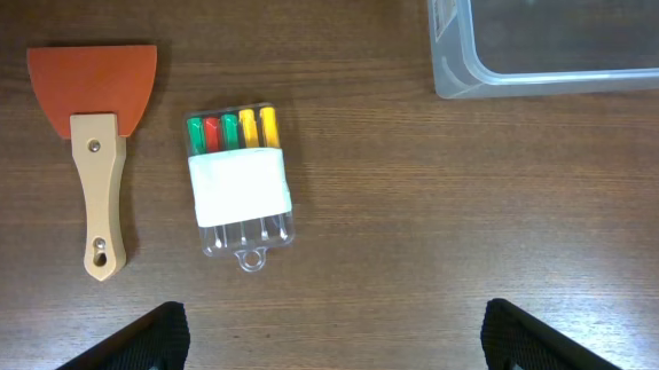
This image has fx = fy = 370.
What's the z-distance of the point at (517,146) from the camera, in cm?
31.0 cm
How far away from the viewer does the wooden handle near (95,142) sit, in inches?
11.4 in
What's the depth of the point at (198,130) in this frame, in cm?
29.0 cm
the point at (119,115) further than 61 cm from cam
no
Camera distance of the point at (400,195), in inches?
12.1 in
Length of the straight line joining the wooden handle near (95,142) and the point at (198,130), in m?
0.080 m
